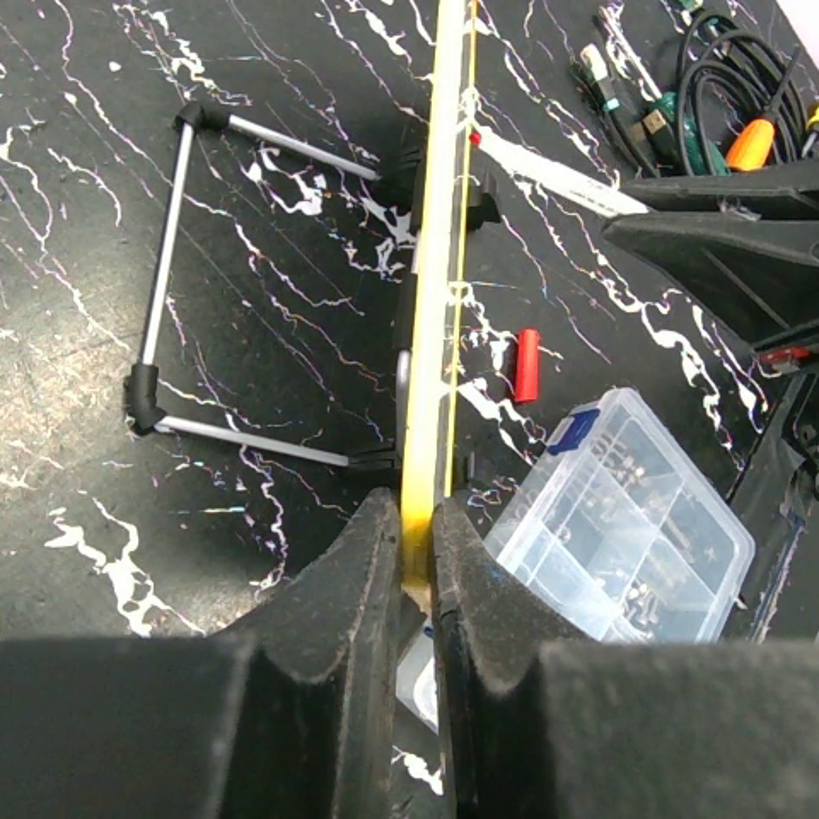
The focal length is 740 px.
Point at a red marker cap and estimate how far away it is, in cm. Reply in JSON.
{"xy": [528, 364], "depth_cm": 41.0}
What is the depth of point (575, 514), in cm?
36.9
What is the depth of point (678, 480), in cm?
40.4
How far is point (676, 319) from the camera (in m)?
0.50
